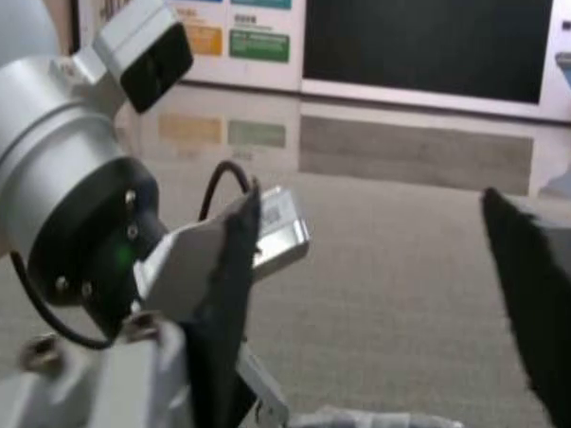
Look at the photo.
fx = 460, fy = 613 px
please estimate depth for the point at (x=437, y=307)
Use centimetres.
Close to 128.4 centimetres.
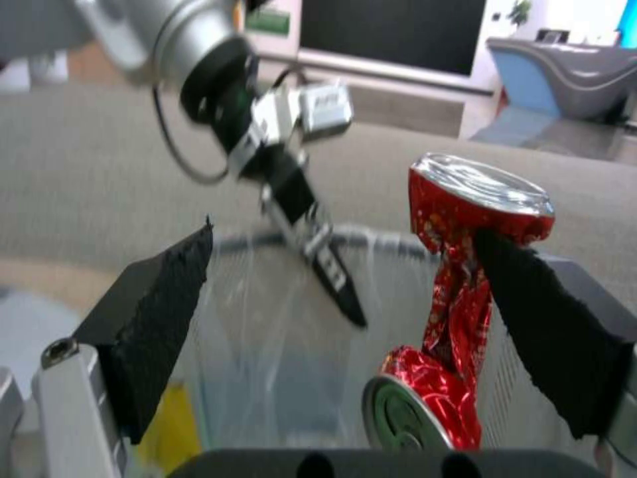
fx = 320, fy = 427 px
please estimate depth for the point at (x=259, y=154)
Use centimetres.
Close to 23.7 centimetres.
